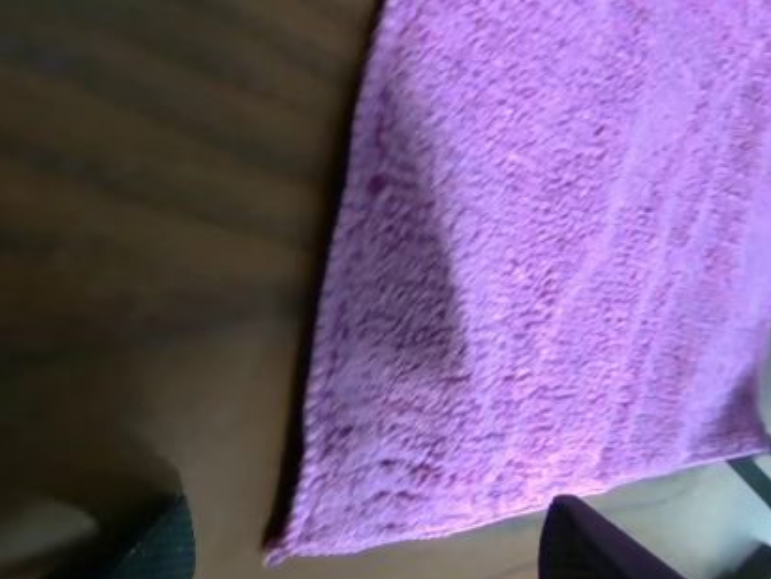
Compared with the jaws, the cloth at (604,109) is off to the right.
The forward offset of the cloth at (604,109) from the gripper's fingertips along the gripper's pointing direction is 8.4 centimetres.
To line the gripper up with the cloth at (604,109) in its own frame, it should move 6.0 centimetres right and 5.1 centimetres up.
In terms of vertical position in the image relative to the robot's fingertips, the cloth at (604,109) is further up.
